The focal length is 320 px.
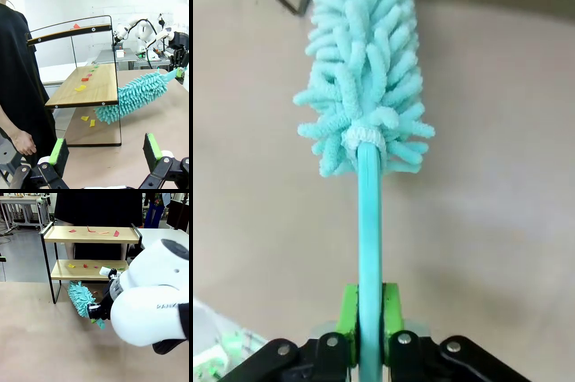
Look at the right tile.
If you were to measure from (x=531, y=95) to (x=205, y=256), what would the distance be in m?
0.428

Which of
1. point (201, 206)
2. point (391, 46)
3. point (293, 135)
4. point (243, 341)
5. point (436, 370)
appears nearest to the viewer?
point (436, 370)

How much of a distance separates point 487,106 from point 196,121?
15.03 inches

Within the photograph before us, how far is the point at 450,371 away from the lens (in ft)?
0.301

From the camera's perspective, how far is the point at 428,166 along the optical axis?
298 millimetres

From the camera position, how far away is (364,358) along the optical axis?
114 millimetres

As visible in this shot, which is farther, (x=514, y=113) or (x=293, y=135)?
(x=293, y=135)

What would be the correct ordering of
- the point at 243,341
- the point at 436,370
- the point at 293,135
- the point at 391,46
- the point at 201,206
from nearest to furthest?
the point at 436,370 < the point at 391,46 < the point at 293,135 < the point at 201,206 < the point at 243,341

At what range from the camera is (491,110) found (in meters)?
0.283

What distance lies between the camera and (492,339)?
266 millimetres

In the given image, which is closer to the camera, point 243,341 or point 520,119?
point 520,119

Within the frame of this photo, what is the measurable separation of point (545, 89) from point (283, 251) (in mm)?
317

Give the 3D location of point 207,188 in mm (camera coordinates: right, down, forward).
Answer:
(-233, -6, 385)

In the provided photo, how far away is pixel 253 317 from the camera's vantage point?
0.348 m

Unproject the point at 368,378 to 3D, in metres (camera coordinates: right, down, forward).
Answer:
(-0.005, 0.072, 0.110)

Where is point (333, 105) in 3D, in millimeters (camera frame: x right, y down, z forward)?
(-23, -41, 148)

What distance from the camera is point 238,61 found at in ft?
1.263

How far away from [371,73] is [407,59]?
21 mm

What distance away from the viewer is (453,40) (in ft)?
0.977

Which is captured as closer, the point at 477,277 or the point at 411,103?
the point at 411,103

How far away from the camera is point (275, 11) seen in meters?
0.371

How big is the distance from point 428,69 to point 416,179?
0.363ft

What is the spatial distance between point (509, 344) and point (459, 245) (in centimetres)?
10.6
